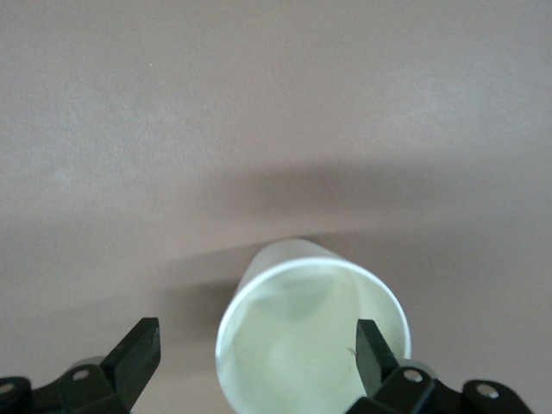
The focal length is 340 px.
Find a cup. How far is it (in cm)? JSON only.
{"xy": [286, 338], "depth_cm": 19.3}
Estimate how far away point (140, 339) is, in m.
0.132
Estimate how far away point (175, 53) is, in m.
0.185
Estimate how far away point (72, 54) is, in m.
0.180
